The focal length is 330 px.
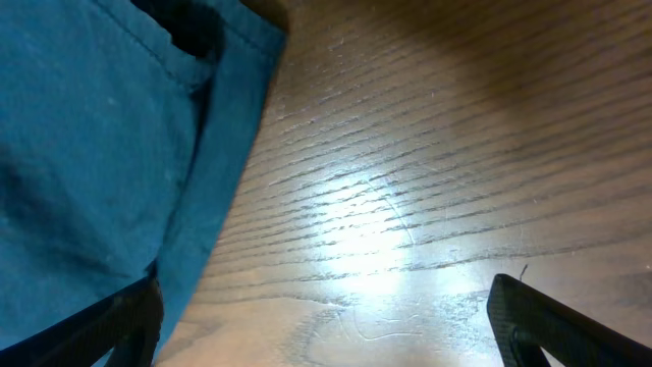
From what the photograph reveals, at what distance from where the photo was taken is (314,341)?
19.3cm

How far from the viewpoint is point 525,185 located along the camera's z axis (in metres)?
0.130

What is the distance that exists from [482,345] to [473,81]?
12.9 cm

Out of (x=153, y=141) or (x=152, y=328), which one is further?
(x=153, y=141)

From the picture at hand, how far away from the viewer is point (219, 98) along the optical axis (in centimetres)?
14.9

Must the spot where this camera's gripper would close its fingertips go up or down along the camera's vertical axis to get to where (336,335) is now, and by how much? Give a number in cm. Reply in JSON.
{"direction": "down", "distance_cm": 5.2}

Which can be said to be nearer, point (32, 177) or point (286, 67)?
point (286, 67)

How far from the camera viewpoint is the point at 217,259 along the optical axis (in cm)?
18.8

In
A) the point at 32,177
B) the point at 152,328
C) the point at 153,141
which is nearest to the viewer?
the point at 152,328

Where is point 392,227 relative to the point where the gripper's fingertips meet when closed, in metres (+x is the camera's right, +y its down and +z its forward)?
(0.032, -0.014, 0.058)

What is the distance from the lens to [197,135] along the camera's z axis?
0.159 meters

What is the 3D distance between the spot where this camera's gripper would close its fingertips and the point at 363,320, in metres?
0.094

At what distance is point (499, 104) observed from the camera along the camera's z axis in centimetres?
12.2

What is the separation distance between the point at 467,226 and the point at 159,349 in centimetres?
22.5

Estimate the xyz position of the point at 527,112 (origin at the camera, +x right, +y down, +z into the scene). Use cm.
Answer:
(7.5, -2.5, 12.1)

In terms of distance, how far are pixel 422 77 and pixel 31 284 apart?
296 mm

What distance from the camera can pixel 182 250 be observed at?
0.189 m

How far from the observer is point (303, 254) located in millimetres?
171

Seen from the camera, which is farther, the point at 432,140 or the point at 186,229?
the point at 186,229

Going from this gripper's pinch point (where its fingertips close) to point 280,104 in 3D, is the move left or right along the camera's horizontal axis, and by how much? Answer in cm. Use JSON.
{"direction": "left", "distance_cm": 1.8}

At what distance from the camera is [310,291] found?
0.588 feet

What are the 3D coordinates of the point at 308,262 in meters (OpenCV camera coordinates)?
(-0.008, 0.042, 0.172)

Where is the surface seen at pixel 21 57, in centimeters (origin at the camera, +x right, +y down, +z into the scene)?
(-15.4, -6.4, 16.8)

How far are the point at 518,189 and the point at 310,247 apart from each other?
0.318ft

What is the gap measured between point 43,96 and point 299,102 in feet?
0.468

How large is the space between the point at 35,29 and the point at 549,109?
231mm

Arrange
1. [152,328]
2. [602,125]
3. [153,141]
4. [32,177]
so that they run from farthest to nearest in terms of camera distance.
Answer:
[32,177] > [153,141] > [602,125] > [152,328]
